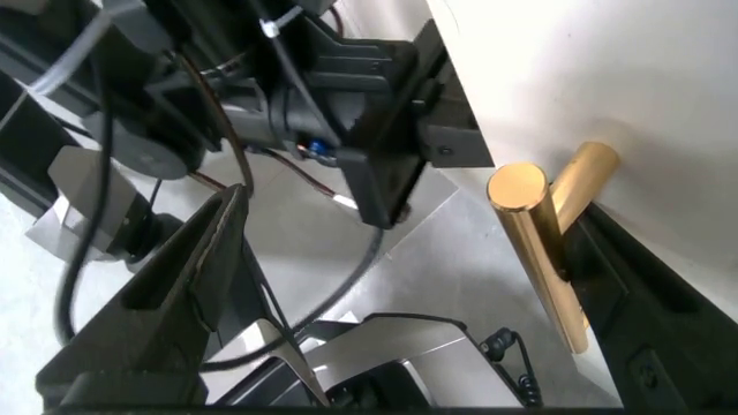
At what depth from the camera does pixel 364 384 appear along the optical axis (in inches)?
20.65

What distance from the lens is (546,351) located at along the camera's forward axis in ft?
2.184

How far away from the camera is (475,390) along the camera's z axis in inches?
19.05

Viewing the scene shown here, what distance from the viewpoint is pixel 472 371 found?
0.499 metres

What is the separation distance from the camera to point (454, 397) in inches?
19.15

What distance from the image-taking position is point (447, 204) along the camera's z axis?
893mm
